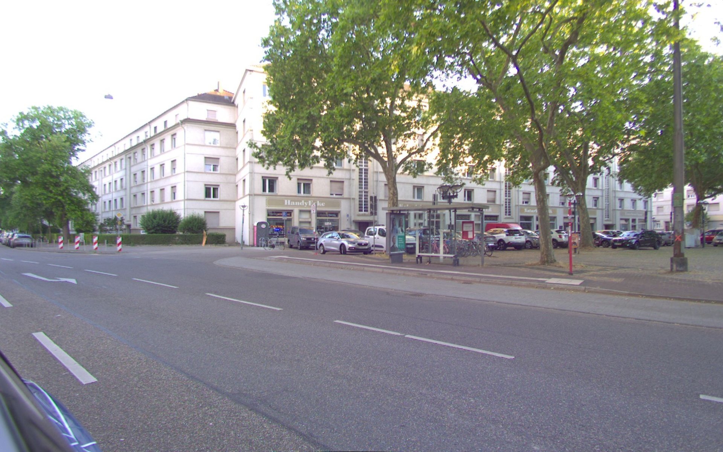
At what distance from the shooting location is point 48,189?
149 ft

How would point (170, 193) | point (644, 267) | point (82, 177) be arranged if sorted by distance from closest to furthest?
point (644, 267)
point (170, 193)
point (82, 177)

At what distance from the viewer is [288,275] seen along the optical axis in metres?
14.0

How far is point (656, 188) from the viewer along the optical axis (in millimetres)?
42508

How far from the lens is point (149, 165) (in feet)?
164

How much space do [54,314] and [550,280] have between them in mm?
12347

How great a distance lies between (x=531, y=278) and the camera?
11970mm

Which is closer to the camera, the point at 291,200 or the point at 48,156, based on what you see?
the point at 291,200

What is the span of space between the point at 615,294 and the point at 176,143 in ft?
147

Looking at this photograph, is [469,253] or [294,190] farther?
[294,190]

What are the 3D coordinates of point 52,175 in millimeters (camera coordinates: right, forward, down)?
(-34938, 43318, -5476)

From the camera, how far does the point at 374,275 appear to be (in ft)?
46.7

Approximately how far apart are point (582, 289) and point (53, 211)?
6725 centimetres

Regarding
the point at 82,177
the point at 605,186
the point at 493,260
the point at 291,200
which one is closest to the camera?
the point at 493,260

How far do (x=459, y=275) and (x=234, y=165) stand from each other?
36.3 meters

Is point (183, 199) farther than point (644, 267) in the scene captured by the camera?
Yes

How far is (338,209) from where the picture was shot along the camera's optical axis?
39.5m

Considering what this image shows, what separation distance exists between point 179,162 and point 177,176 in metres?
1.60

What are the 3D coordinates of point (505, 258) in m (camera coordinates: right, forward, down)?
(7.96, 20.00, 1.77)

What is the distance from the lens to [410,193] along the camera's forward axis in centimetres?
4347

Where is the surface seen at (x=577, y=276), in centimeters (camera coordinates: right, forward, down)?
(716, 1212, 162)

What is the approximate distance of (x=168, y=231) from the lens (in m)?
38.1

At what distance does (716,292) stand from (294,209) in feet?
105
